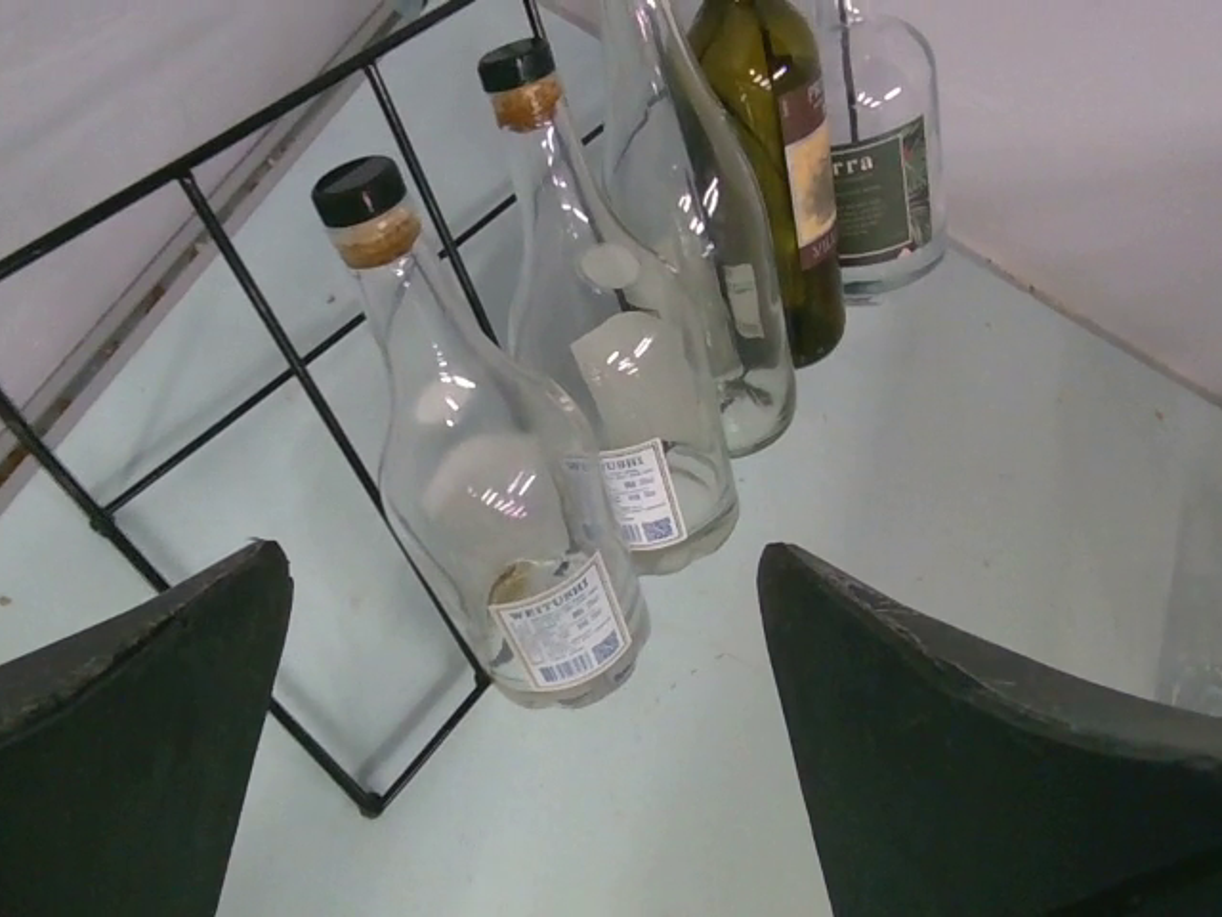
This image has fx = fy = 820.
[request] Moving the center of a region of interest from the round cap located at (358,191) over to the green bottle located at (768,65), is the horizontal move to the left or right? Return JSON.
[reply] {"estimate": "right"}
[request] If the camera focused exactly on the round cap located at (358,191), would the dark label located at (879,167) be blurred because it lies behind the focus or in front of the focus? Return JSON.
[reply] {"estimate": "behind the focus"}
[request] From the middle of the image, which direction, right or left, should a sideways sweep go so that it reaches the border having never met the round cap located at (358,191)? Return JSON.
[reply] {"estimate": "right"}
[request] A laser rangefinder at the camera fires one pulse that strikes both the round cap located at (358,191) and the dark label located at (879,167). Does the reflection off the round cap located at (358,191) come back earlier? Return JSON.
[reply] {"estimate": "yes"}
